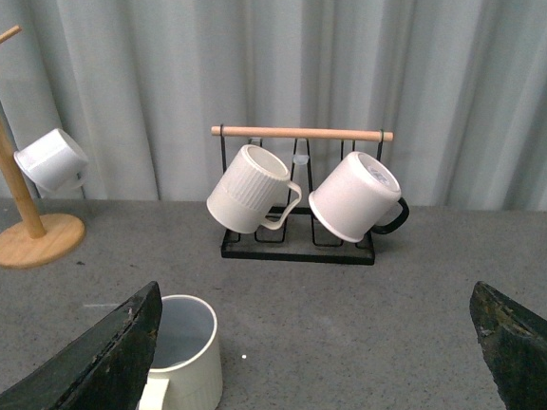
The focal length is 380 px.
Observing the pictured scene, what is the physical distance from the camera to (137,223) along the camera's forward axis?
2.129 feet

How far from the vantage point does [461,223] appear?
2.113ft

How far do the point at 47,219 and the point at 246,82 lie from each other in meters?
0.41

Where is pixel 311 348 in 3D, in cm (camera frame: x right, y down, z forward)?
(4.3, 16.1, 42.2)

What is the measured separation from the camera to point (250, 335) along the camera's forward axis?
17.34 inches

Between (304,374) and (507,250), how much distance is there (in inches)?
15.49

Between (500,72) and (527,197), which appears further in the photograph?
(527,197)

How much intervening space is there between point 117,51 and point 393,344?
56.0 centimetres

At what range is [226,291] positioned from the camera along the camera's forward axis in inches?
19.81

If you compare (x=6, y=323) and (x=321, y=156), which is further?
(x=321, y=156)

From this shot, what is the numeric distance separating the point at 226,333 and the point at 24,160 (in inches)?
14.23

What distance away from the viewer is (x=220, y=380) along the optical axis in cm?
36.5

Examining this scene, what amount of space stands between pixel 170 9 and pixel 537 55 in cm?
54.4

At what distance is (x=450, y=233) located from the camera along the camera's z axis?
618mm

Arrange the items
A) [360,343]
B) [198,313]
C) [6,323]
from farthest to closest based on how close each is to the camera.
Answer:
[6,323] > [360,343] > [198,313]

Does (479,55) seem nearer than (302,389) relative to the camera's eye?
No

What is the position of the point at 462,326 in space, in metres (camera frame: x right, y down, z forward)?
(0.226, 0.145, 0.448)

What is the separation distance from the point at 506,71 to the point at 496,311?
642 mm

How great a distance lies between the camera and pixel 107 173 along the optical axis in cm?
68.4

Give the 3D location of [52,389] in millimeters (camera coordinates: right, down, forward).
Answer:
(-37, 31, 62)

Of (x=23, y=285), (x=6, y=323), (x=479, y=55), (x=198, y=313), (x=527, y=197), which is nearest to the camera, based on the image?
(x=198, y=313)

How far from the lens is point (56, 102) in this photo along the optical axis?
63.2 centimetres

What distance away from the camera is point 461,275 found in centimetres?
52.6
